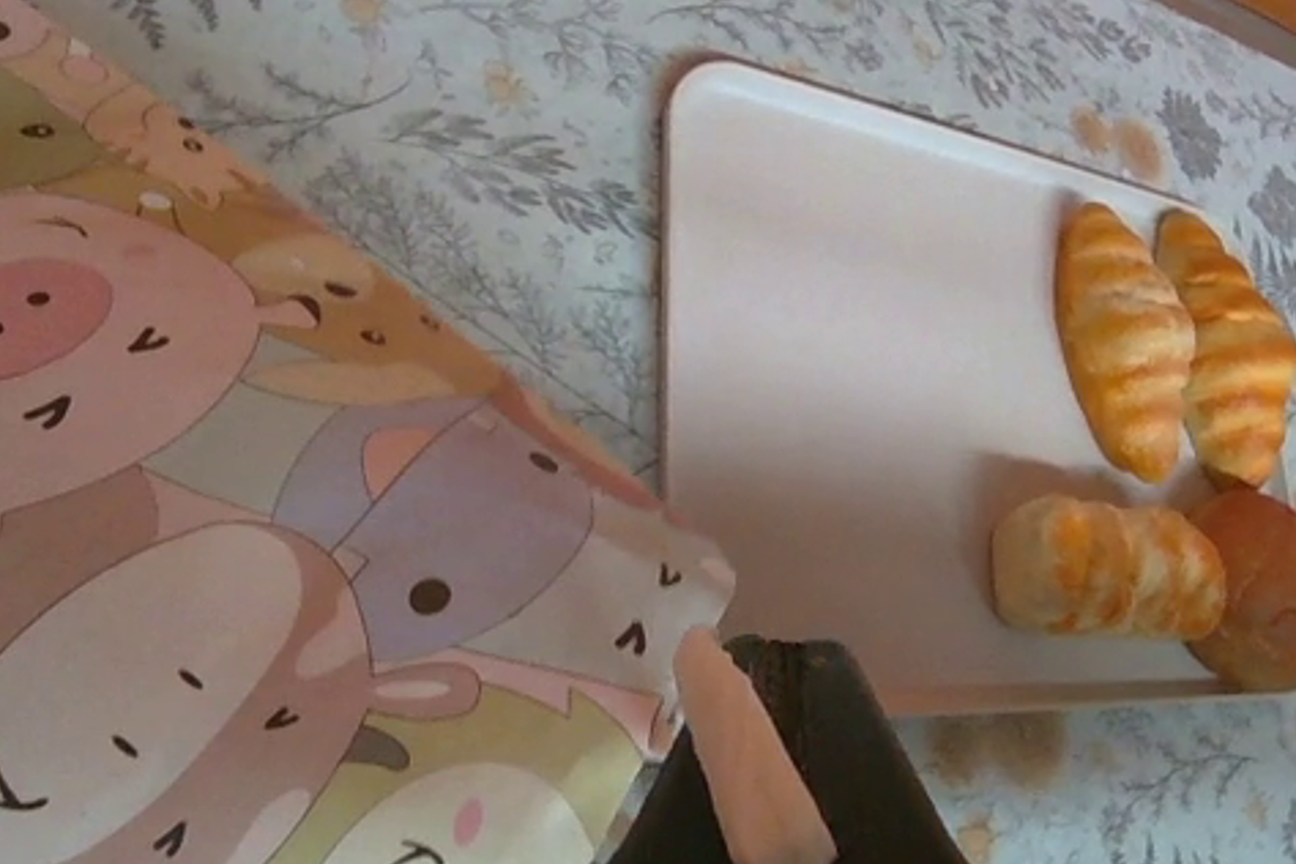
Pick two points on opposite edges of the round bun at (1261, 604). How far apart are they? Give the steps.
Actual size ≈ 9.2 cm
Opposite edges: (1260, 690), (1264, 496)
Apparent size = √((1264 - 1260)² + (690 - 496)²) = 194 px
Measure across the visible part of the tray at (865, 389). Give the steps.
Actual size ≈ 27.2 cm
Opposite edges: (910, 114), (955, 712)
Apparent size = √((955 - 910)² + (712 - 114)²) = 600 px
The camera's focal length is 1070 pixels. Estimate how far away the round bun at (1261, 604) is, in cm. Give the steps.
Depth = focal length × actual size / apparent size = 1070 × 9.2 / 194 = 50.7 cm
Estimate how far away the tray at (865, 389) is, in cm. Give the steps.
Depth = focal length × actual size / apparent size = 1070 × 27.2 / 600 = 48.5 cm
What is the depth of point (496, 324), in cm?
38.6
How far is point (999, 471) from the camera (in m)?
0.489
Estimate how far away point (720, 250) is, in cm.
44.4
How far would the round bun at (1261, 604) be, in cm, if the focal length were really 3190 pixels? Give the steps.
Depth = focal length × actual size / apparent size = 3190 × 9.2 / 194 = 151.3 cm
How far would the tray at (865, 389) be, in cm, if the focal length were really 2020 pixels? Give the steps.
Depth = focal length × actual size / apparent size = 2020 × 27.2 / 600 = 91.6 cm
